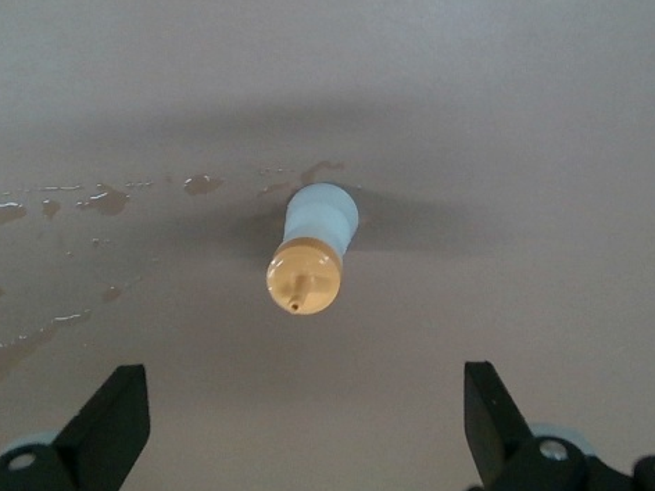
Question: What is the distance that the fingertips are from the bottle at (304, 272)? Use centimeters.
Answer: 21.8

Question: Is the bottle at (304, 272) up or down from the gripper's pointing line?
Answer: down

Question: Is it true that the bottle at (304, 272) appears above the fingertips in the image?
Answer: yes

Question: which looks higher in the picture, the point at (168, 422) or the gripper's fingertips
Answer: the gripper's fingertips

